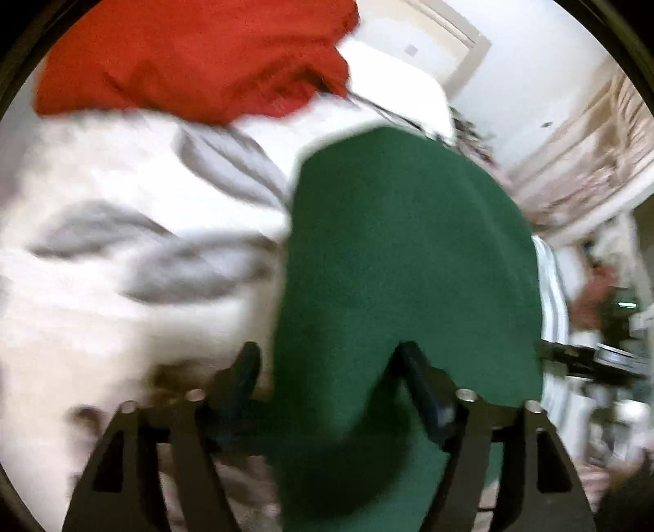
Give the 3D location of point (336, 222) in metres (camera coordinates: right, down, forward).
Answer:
(0.004, -0.027, 0.124)

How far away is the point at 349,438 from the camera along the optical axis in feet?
0.282

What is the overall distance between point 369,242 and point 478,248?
3.19 inches

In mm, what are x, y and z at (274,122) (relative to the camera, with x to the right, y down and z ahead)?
(-95, -271, 376)

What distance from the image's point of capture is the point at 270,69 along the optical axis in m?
0.320

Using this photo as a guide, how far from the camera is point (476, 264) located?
13.8 centimetres

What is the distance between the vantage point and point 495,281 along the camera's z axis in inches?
5.63

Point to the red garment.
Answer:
(195,61)

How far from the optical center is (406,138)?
0.138 meters

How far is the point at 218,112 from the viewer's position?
0.968 feet

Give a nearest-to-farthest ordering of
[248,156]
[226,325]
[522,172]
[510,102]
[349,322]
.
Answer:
[349,322] < [226,325] < [248,156] < [510,102] < [522,172]

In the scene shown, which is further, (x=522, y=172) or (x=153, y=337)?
(x=522, y=172)

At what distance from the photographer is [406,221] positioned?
0.125 metres

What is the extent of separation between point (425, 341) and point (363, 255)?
5.2 cm

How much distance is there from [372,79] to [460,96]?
0.679 meters

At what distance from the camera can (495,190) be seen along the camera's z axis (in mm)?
165

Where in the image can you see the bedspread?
(101, 287)

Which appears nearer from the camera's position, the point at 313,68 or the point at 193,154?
the point at 193,154

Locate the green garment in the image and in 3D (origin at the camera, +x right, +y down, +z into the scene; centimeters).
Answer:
(409, 266), at (4.0, -0.5, 11.9)

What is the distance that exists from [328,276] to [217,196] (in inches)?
9.07
